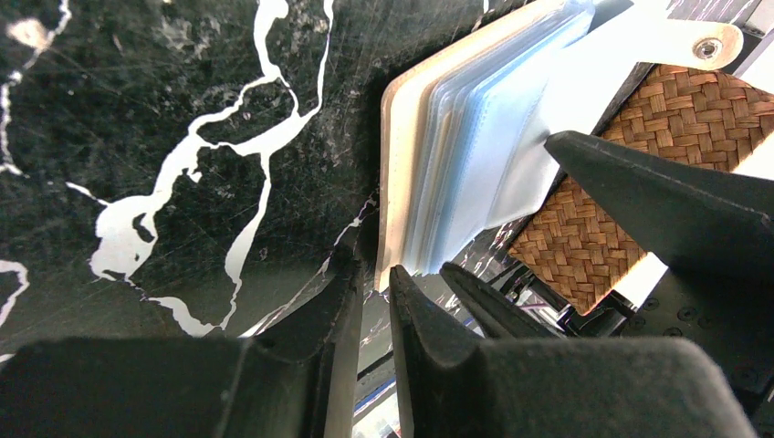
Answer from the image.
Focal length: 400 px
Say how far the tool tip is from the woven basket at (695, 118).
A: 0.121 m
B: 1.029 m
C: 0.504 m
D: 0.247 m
D
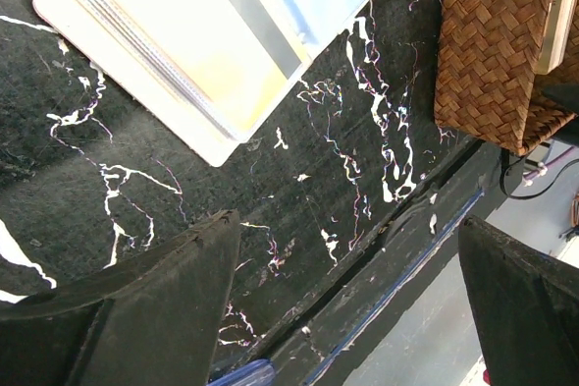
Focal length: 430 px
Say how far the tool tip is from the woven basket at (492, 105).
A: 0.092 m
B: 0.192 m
B
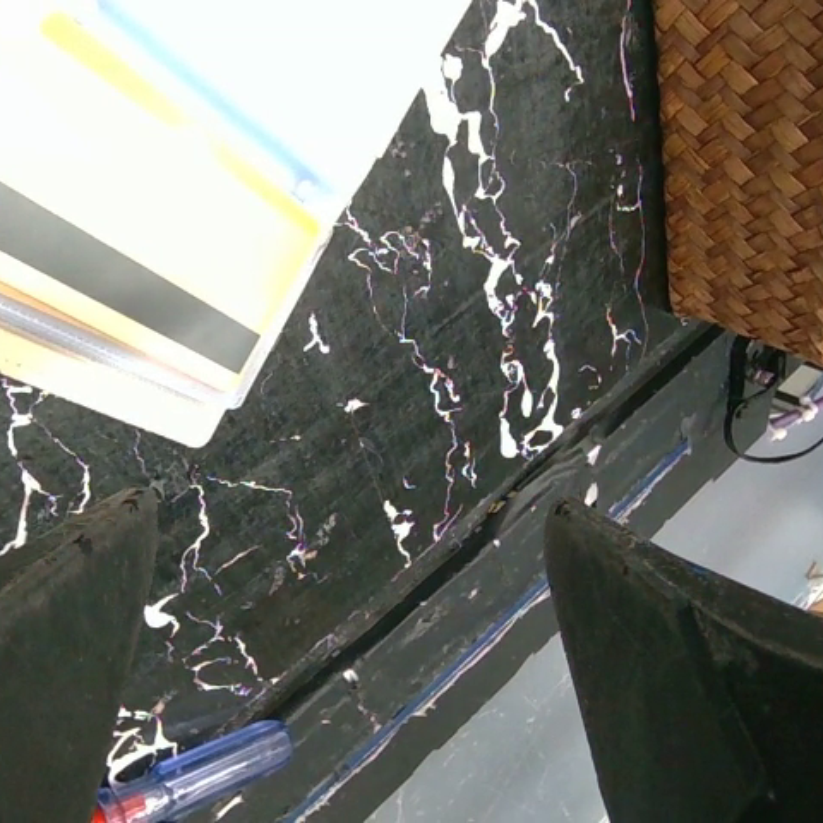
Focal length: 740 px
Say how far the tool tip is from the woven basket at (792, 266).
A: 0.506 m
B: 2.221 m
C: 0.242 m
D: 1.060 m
C
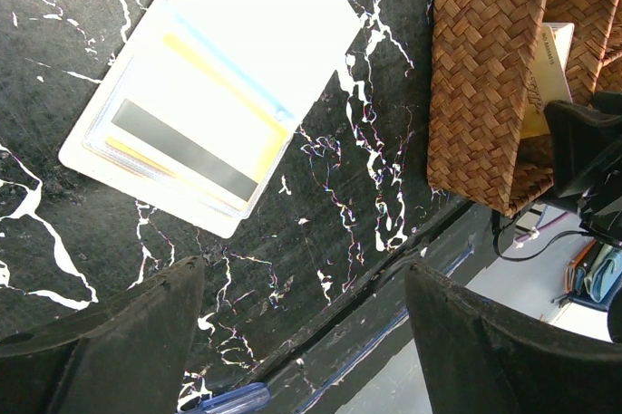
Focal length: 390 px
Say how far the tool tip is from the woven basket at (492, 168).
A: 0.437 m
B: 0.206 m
B
